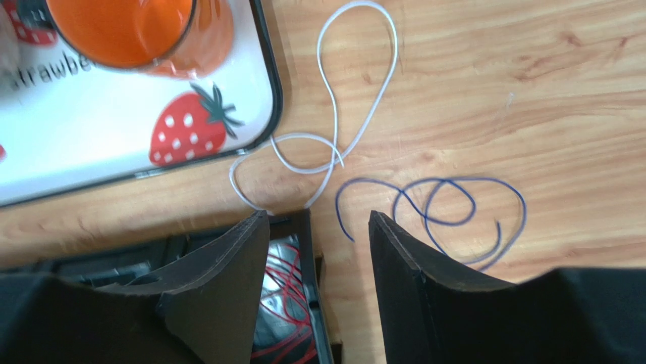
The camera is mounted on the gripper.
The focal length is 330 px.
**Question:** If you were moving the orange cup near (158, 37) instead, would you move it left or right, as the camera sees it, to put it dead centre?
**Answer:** right

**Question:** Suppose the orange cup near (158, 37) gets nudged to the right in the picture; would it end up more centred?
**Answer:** yes

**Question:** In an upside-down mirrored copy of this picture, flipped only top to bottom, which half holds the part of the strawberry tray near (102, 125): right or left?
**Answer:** left

